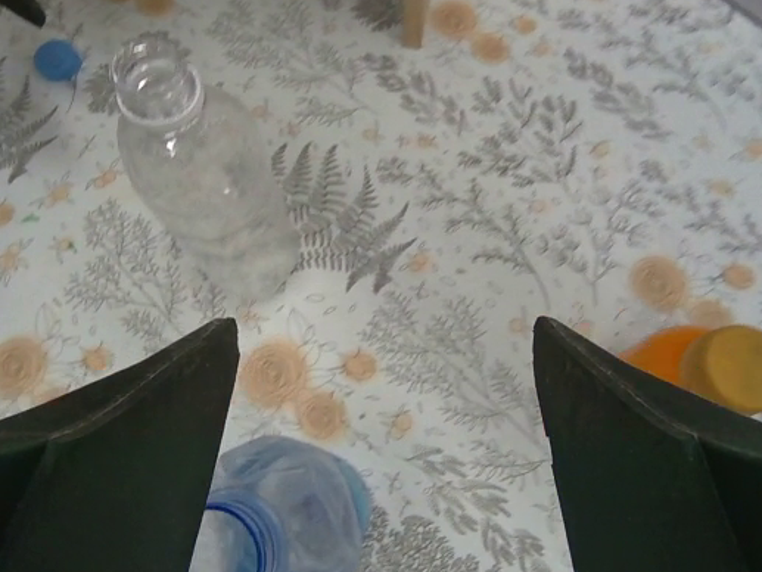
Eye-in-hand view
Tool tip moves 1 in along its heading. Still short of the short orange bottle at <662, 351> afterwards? Yes.
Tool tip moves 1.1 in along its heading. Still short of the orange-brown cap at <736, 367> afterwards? Yes.
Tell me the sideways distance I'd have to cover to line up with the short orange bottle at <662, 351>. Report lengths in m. 0.14 to the right
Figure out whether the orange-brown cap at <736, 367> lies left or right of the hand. right
